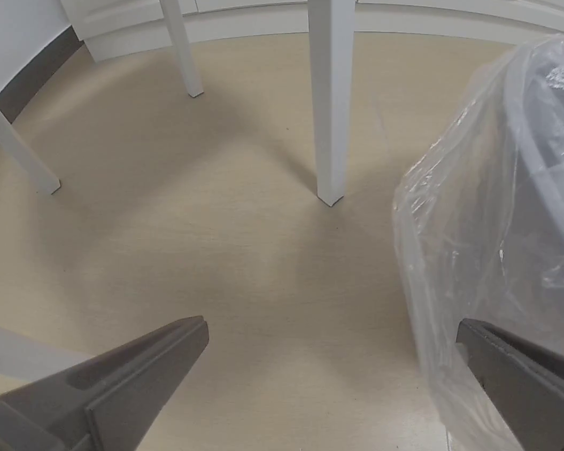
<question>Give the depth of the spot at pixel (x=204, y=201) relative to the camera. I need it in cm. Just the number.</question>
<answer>38.0</answer>
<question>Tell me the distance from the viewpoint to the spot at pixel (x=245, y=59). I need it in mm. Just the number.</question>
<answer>573</answer>
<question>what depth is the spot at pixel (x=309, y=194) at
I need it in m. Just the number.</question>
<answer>0.362</answer>
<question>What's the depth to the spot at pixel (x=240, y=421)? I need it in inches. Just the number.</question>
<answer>9.7</answer>
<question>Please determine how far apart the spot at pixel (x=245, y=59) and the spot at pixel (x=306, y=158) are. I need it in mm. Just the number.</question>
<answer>357</answer>
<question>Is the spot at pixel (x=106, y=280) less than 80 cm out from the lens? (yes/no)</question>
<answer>Yes</answer>
